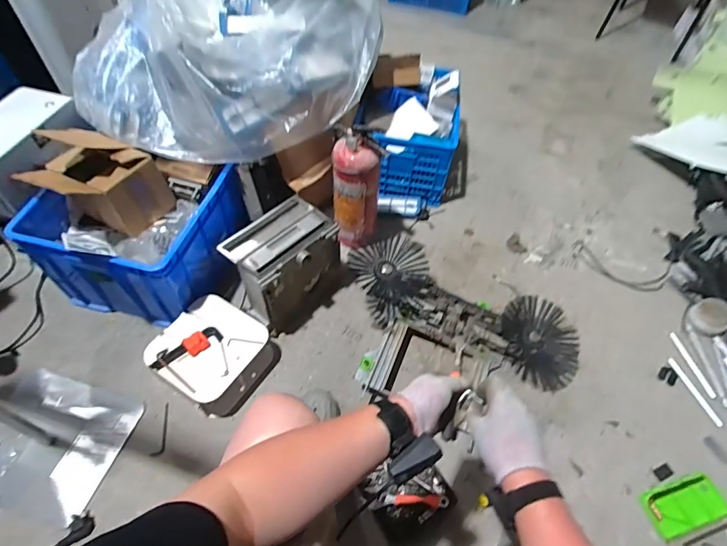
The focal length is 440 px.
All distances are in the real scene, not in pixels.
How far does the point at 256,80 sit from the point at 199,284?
2.064 ft

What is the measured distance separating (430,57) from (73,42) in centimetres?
155.8

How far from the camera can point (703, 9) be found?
212.3 cm

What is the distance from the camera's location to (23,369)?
3.750ft

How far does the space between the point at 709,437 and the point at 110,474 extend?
4.886ft

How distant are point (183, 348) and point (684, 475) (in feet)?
4.191

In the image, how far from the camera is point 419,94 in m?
1.546

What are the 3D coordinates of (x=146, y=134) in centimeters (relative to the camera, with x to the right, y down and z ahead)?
(-58.6, -37.3, 119.2)

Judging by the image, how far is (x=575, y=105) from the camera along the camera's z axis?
6.323ft

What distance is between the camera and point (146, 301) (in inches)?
46.45

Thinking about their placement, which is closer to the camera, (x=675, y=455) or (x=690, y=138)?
(x=675, y=455)

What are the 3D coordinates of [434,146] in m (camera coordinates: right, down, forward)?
(0.232, -0.413, 1.429)

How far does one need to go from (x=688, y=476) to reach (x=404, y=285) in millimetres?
841

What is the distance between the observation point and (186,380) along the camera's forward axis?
3.422ft

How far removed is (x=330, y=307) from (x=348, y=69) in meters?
0.686

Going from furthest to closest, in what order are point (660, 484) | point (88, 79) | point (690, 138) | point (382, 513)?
1. point (690, 138)
2. point (88, 79)
3. point (660, 484)
4. point (382, 513)

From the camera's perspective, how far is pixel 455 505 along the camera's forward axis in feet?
3.182

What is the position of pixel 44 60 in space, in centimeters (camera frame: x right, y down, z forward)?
(-118.9, -79.2, 165.7)

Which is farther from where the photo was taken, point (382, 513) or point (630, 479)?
point (630, 479)

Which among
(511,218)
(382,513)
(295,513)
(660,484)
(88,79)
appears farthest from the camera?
(511,218)

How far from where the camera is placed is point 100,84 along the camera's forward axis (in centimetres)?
118.2

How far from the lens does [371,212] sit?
1.361m

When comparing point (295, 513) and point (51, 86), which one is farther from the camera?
point (51, 86)
